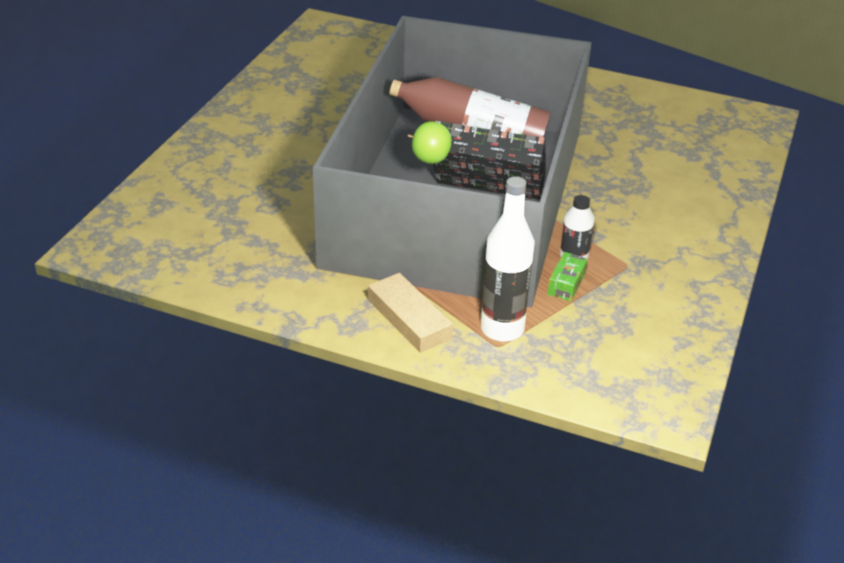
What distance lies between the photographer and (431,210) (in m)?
1.963

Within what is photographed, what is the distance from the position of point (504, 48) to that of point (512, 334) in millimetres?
724

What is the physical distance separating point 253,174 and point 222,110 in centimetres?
26.6

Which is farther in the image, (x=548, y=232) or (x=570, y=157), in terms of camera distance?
(x=570, y=157)

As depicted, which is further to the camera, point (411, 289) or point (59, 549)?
point (59, 549)

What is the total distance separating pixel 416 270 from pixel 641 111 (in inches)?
32.05

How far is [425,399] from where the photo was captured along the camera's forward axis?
9.952 feet

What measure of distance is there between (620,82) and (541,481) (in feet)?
3.213

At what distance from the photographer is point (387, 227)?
2009 mm

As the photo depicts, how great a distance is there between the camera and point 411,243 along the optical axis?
201.7cm

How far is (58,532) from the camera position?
266.4 cm

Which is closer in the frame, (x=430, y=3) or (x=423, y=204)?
(x=423, y=204)

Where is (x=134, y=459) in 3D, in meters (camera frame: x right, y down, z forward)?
(-0.708, 0.439, 2.844)

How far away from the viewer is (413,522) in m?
2.716

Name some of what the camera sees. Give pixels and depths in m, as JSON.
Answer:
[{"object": "box", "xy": [492, 160], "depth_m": 2.168}]

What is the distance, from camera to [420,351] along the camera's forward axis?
76.41 inches

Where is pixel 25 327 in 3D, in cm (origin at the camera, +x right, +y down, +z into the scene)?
(-110.2, 12.8, 320.7)

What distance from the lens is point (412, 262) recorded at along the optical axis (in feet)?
6.704
